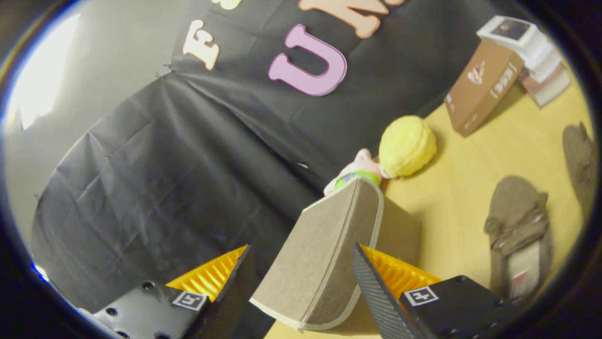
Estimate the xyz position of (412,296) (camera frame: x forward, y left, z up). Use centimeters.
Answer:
(6.3, -5.0, -6.6)

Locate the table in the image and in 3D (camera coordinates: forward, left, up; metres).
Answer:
[460, 187], at (0.289, -0.295, -0.037)

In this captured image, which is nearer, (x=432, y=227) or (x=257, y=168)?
(x=432, y=227)

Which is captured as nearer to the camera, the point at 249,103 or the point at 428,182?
the point at 428,182

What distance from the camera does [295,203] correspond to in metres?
0.96

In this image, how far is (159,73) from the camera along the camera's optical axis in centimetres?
110.8

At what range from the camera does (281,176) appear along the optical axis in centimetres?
98.3

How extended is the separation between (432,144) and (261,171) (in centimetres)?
76.8

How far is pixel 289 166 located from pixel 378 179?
58.9 centimetres

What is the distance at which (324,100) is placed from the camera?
0.81 metres

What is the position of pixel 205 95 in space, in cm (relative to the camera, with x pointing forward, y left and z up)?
(102.4, 56.6, 50.1)

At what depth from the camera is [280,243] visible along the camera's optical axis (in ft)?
2.76

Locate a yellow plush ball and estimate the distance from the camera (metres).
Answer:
[406,145], 0.402 metres

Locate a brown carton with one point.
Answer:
(482,88)

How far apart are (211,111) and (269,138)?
15.13 inches

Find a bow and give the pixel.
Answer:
[519, 236]

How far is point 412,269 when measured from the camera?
95mm

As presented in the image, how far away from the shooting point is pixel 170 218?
0.72m

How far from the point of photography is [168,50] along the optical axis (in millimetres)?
938

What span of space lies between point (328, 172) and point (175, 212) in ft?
2.46

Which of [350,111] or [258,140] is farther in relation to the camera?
[258,140]
